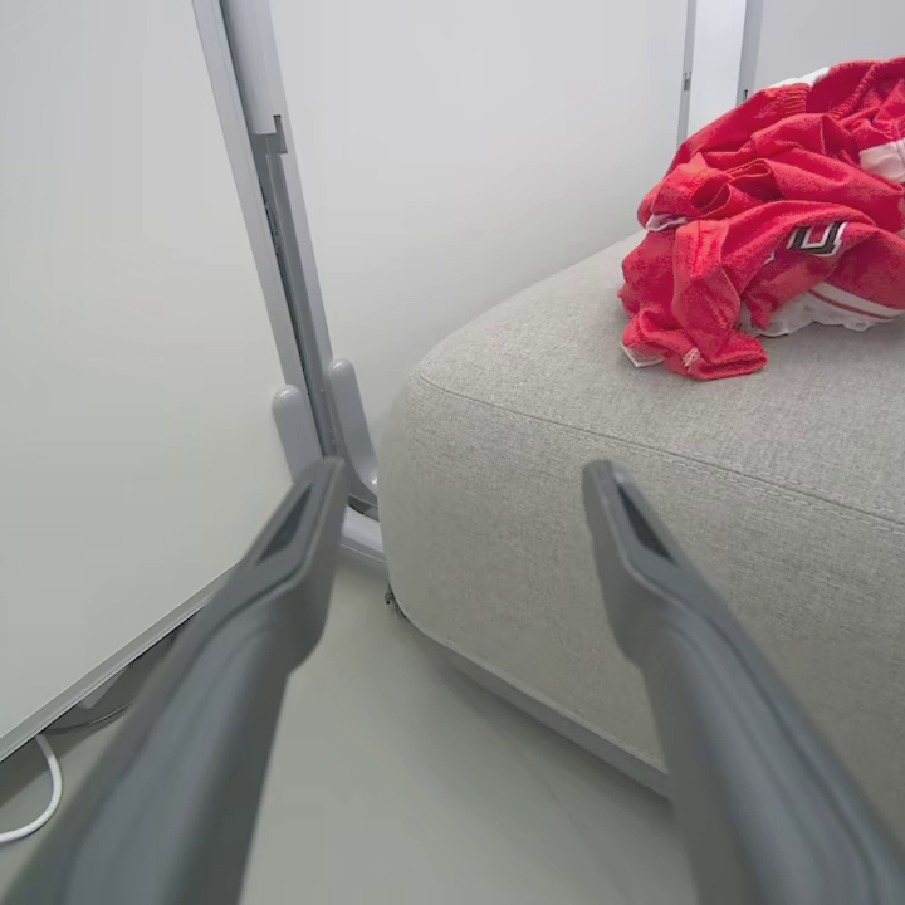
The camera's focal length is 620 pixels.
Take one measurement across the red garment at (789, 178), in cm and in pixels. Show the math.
True size ≈ 15.4 cm
Opposite edges: (761, 92), (838, 324)
Apparent size = √((838 - 761)² + (324 - 92)²) = 244 px
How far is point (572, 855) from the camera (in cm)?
47.0
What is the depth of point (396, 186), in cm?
72.4
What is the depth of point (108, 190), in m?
0.475
